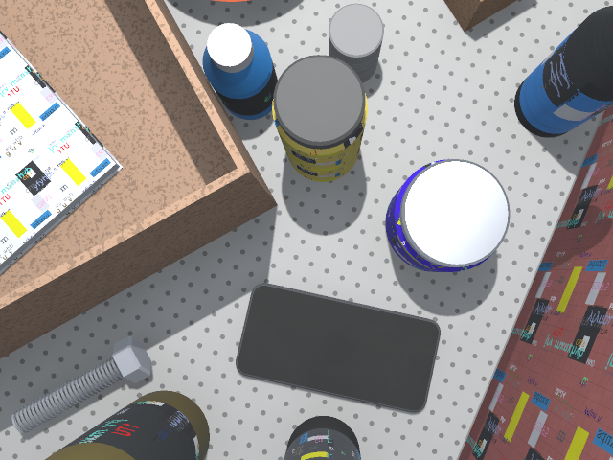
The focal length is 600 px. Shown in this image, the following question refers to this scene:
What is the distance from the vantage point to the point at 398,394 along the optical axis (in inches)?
19.05

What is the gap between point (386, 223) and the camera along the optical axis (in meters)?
0.486

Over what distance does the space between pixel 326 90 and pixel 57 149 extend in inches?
9.84

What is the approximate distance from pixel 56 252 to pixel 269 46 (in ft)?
0.813

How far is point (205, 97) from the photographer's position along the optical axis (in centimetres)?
34.2

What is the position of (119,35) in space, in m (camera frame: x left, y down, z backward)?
(0.159, -0.165, -0.520)

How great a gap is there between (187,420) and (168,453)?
0.066m

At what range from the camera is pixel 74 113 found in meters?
0.516

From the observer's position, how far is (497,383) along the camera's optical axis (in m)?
0.779

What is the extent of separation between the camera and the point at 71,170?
49.6 cm

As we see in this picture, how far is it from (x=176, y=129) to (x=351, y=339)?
22.8 cm

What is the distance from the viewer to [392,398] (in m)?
0.484

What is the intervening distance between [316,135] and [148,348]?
0.812ft

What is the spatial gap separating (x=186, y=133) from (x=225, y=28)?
124mm

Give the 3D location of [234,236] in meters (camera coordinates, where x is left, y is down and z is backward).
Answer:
(0.060, 0.005, -0.507)

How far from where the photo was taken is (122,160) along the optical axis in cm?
51.2

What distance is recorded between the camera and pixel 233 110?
0.493 m

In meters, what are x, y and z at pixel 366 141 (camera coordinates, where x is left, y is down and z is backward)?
(-0.051, -0.075, -0.508)
